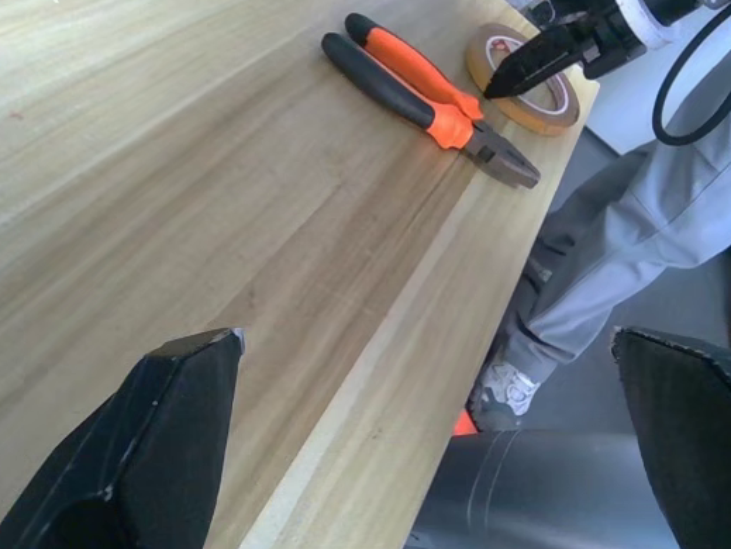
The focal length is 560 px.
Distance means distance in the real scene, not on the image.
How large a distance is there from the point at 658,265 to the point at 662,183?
0.456 feet

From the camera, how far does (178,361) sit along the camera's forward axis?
79mm

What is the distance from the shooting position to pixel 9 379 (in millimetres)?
181

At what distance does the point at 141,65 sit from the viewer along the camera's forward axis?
10.82 inches

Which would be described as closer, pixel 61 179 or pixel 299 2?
pixel 61 179

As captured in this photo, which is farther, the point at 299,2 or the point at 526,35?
the point at 526,35

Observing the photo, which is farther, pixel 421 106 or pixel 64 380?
pixel 421 106

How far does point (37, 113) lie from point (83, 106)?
0.019 metres

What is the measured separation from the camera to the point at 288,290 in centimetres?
24.4

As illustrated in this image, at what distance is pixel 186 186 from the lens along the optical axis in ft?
0.819

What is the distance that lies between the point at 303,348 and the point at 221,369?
0.461ft

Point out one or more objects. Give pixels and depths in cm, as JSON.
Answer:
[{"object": "tape", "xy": [561, 113], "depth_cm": 41.7}]

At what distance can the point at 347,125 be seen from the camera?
0.319 metres

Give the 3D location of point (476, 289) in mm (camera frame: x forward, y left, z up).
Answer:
(293, -59, -8)

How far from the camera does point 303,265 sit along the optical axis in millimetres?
254

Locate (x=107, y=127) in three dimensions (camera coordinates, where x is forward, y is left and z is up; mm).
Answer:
(248, 112, 64)

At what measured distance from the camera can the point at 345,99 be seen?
1.086ft
